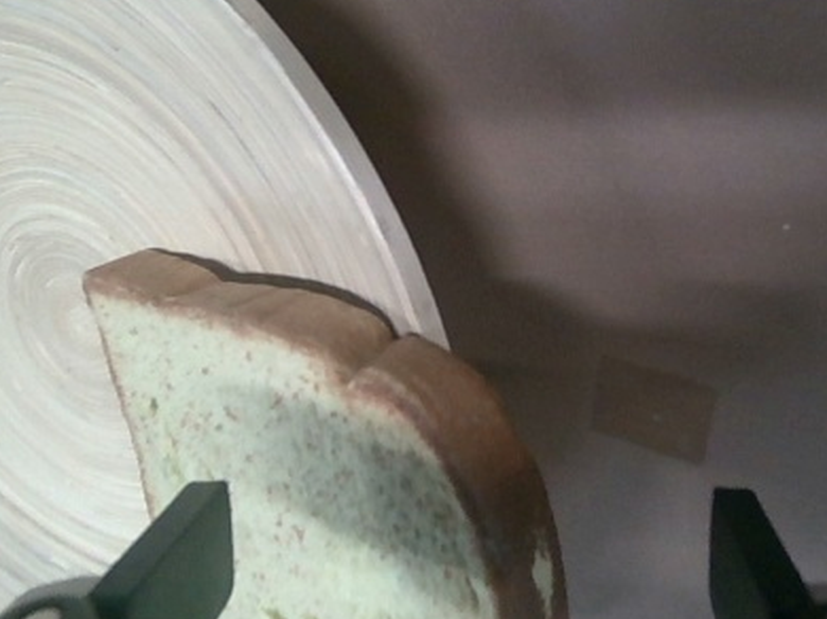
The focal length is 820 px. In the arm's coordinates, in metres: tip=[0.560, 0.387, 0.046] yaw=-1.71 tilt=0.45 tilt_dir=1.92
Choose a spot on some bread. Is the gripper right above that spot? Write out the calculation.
Bread: pixel (403, 586)
Going straight down, the gripper lands at: (479, 507)
Error right in the image ≈ -0.012 m
Error up in the image ≈ -0.015 m
Image right, in the arm's axes = (cos(yaw), sin(yaw)) = (cos(-1.71), sin(-1.71)) = (-0.139, -0.990)
Image up, in the arm's axes = (-sin(yaw), cos(yaw)) = (0.990, -0.139)
Move = error right × image right + error up × image up = -0.012 × (-0.139, -0.990) + (-0.015) × (0.990, -0.139) = (-0.013, 0.014) m
Target = tip + move = (0.560, 0.387) + (-0.013, 0.014) = (0.547, 0.401) m
Length of the move = √((-0.013)² + 0.014²) = 0.019 m
Lined up (within 0.02 m)? 0.019 < 0.02, so yes
